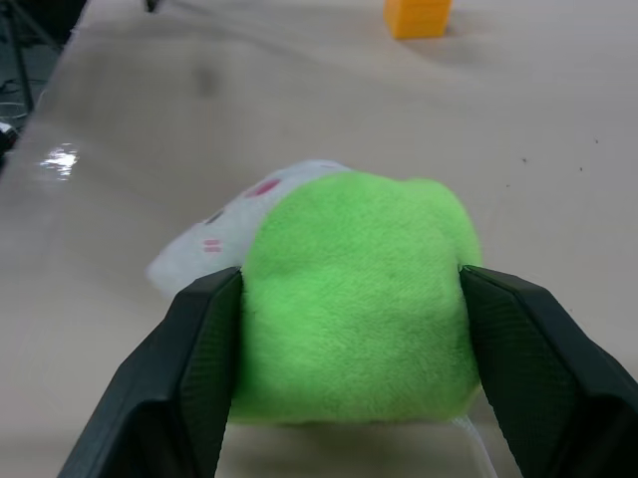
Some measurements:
distance camera to the surface at <294, 117>:
0.185 m
soft plush toy (x, y):
<353, 300>
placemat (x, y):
placemat not found
distance camera to the surface at <237, 24>:
0.237 m
